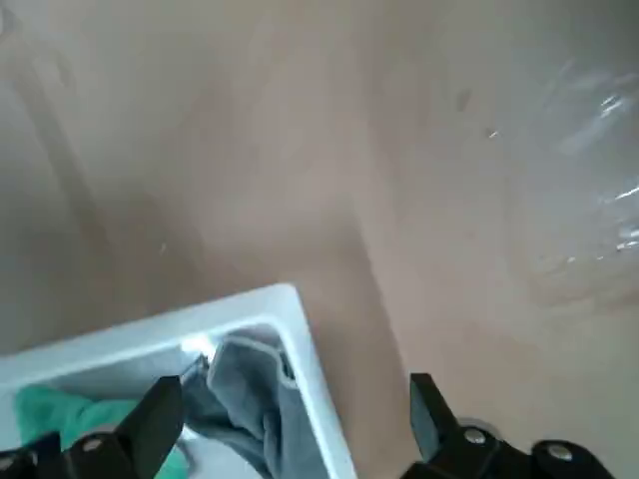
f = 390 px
**Question:** where's the green cloth @ 45,409 from the tool tip, lateral vertical and depth
Give it in centimetres. Roughly is fine.
**Answer:** Left 24 centimetres / down 12 centimetres / forward 17 centimetres.

**Question:** quick check: the dark grey cloth @ 243,399 left or right of the tool tip
**Answer:** Left.

**Question:** Please estimate how far the dark grey cloth @ 243,399 lies ahead of the gripper tips along its pointing axis. Give it in centimetres. Roughly is fine.
**Answer:** 16 centimetres.

